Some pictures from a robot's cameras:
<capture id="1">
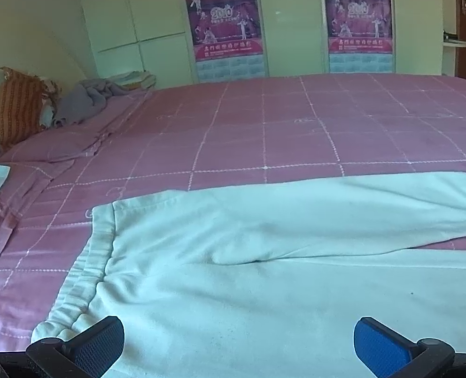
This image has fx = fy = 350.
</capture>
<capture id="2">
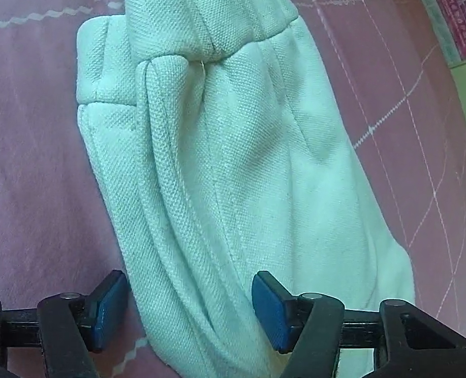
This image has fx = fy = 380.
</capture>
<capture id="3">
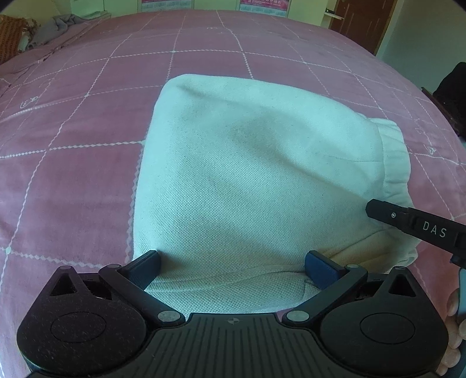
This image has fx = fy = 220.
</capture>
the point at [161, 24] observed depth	60.5 centimetres
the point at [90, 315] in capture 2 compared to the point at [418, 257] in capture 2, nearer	the point at [90, 315] in capture 2
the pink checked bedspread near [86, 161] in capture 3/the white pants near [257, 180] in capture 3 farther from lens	the pink checked bedspread
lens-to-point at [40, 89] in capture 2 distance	13.3 centimetres
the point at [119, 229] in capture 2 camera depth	14.3 centimetres
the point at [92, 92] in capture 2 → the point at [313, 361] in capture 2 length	12.5 centimetres
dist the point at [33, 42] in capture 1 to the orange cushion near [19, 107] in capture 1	43.7 centimetres
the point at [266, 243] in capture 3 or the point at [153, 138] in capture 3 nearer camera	the point at [266, 243] in capture 3
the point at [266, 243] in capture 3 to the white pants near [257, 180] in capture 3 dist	4.9 centimetres
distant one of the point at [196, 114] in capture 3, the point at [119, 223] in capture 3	the point at [196, 114] in capture 3
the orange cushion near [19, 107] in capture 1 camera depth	108.0 centimetres
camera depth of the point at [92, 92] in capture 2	14.3 centimetres
